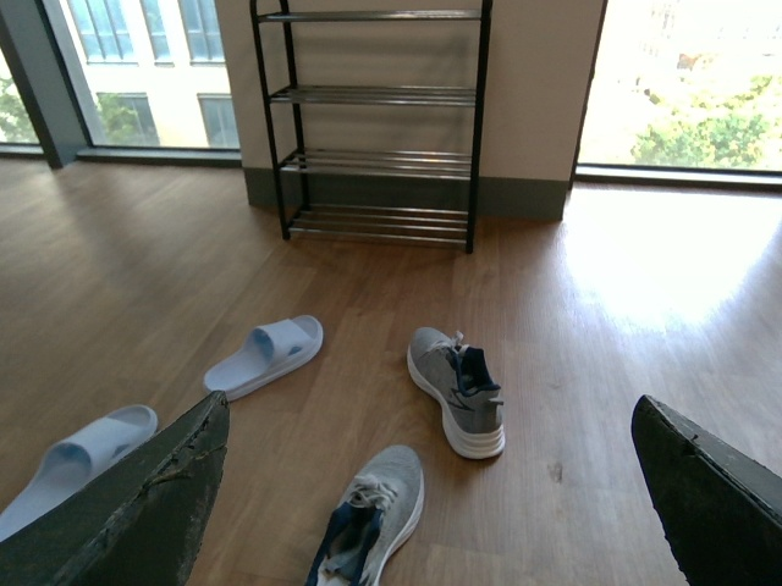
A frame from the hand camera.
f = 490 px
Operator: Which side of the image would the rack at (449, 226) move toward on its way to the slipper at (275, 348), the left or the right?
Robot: Left
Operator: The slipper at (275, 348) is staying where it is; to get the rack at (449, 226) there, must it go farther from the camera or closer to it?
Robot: Closer
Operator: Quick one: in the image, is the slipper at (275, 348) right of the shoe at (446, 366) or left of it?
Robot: Left
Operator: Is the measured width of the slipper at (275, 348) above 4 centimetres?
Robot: Yes
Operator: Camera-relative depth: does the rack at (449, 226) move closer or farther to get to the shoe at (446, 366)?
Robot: Closer
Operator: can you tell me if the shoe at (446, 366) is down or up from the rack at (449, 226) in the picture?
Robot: Down
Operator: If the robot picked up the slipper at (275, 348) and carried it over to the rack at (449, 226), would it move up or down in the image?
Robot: Up
